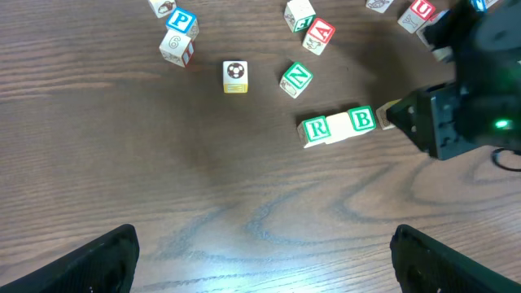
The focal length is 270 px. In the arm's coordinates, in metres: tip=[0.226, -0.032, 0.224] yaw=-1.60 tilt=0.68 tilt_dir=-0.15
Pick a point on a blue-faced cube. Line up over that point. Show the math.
Blue-faced cube: at (181, 23)
Going straight down, the gripper lands at: (241, 216)
Offset right in the picture ≈ -0.084 m
Offset up in the picture ≈ 0.234 m
Picture right, in the arm's axes = (cos(yaw), sin(yaw)) = (cos(-1.60), sin(-1.60)) = (-0.029, -1.000)
Picture up, in the arm's axes = (-sin(yaw), cos(yaw)) = (1.000, -0.029)
Move = offset right × picture right + offset up × picture up = -0.084 × (-0.029, -1.000) + 0.234 × (1.000, -0.029) = (0.236, 0.077) m
Target = tip + move = (0.226, -0.032) + (0.236, 0.077) = (0.462, 0.045) m
Distance to move = √(0.236² + 0.077²) = 0.248 m
Lined up already (within 0.02 m)? 0.248 ≥ 0.02, so no
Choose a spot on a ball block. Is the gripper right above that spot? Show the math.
Ball block: at (176, 47)
Going straight down, the gripper lands at: (241, 216)
Offset right in the picture ≈ -0.088 m
Offset up in the picture ≈ 0.200 m
Picture right, in the arm's axes = (cos(yaw), sin(yaw)) = (cos(-1.60), sin(-1.60)) = (-0.029, -1.000)
Picture up, in the arm's axes = (-sin(yaw), cos(yaw)) = (1.000, -0.029)
Move = offset right × picture right + offset up × picture up = -0.088 × (-0.029, -1.000) + 0.200 × (1.000, -0.029) = (0.203, 0.082) m
Target = tip + move = (0.226, -0.032) + (0.203, 0.082) = (0.429, 0.050) m
Distance to move = √(0.203² + 0.082²) = 0.219 m
Lined up (within 0.02 m)? 0.219 ≥ 0.02, so no
